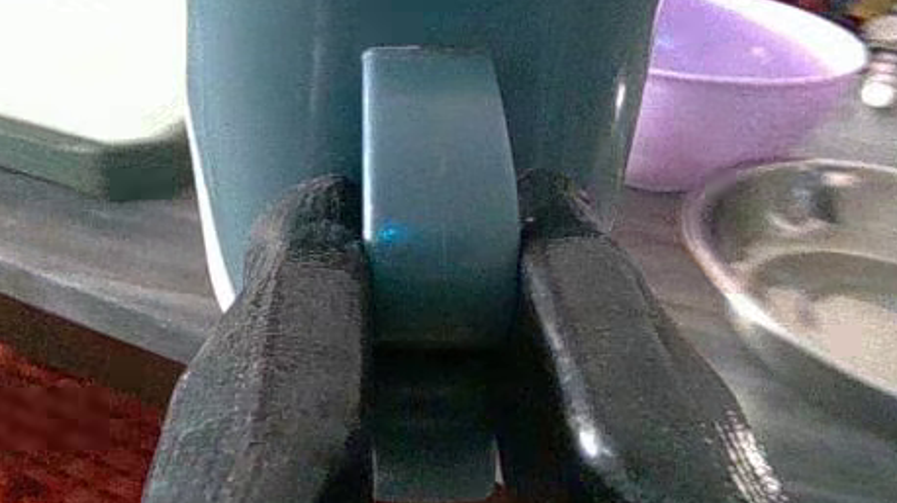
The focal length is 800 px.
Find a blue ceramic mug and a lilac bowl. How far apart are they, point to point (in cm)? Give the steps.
Blue ceramic mug: at (420, 6), depth: about 8.8 cm
Lilac bowl: at (758, 108), depth: about 26.2 cm
Difference in the image plane: about 12.7 cm
Depth difference = 26.2 - 8.8 = 17.4 cm
Total distance = sqrt(difference in the image plane^2 + depth difference^2) = sqrt(12.7^2 + 17.4^2) = 21.5 cm
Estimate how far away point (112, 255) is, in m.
0.260
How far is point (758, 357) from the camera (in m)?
0.221
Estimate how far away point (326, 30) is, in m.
0.092
